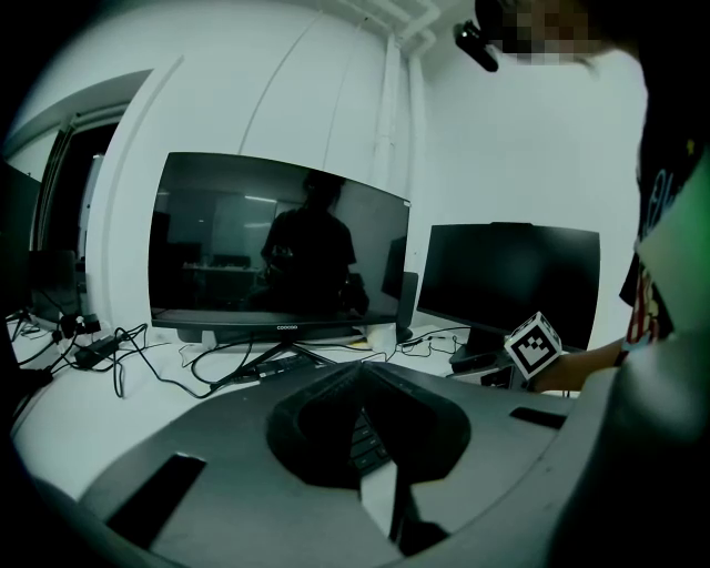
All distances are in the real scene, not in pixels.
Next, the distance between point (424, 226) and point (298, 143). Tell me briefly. Best guess: 67.0 cm.
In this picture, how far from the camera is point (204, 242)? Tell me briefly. Point (204, 242) sits about 25.1 cm away.
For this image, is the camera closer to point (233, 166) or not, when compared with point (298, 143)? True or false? True
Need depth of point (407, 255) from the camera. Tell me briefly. Estimated at 71.7 cm.
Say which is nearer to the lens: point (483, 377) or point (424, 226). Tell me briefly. Point (483, 377) is closest.
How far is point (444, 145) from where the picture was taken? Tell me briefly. Close to 77.3 cm.
